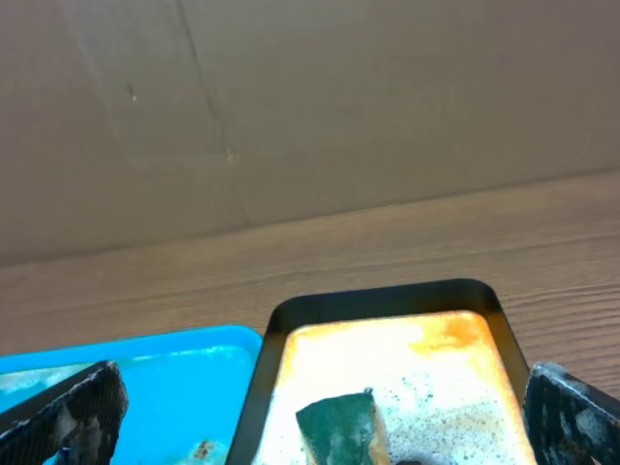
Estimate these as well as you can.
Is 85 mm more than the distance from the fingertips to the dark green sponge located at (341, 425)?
no
